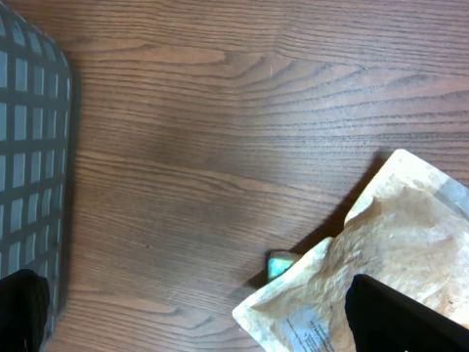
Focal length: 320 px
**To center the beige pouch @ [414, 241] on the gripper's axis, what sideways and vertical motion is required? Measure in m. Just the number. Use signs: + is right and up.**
(0.17, -0.08)

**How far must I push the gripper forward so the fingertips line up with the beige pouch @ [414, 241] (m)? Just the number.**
0.12

